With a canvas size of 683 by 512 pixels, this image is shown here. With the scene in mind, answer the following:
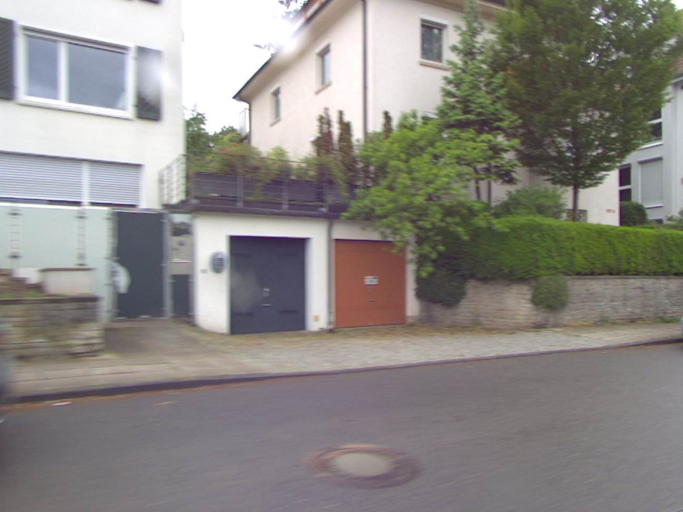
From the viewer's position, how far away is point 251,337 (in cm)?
943

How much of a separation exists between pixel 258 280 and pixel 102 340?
471cm

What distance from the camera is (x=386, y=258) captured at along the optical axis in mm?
14023

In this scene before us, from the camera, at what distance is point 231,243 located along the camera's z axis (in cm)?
1184

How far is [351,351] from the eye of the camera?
26.9ft

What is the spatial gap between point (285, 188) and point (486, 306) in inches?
224

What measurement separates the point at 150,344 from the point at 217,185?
4.65 metres

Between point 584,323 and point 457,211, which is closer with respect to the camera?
point 584,323

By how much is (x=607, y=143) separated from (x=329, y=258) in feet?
26.6

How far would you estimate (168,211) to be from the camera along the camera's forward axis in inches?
420

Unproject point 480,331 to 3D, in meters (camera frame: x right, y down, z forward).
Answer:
(2.94, 1.53, 11.15)

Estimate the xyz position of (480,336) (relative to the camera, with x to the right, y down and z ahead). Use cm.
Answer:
(267, 151, 1017)

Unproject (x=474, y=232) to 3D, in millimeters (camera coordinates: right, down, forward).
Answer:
(3267, -552, 13044)

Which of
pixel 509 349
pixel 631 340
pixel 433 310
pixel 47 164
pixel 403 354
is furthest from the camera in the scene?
pixel 433 310

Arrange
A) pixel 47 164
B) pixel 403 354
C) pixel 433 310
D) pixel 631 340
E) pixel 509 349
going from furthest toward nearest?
pixel 433 310, pixel 47 164, pixel 631 340, pixel 509 349, pixel 403 354

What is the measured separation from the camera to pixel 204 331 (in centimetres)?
943

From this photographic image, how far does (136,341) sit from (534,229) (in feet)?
29.2

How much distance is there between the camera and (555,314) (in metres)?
12.6

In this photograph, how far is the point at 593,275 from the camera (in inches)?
526

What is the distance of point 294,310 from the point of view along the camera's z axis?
41.6ft

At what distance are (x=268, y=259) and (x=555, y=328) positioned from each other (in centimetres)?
662

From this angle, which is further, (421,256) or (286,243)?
(421,256)

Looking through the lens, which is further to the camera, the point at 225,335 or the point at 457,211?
the point at 457,211
